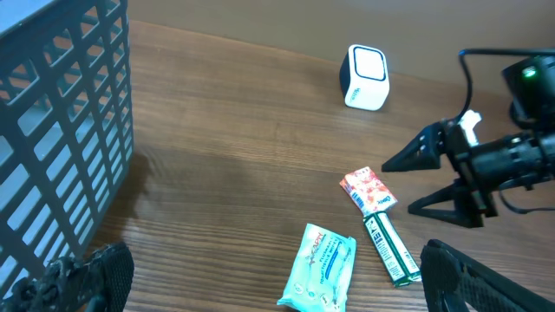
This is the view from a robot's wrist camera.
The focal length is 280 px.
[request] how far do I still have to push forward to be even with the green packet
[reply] 18.6 cm
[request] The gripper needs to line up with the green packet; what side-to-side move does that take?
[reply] 15.7 cm to the right
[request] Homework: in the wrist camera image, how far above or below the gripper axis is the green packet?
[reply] 21.1 cm down
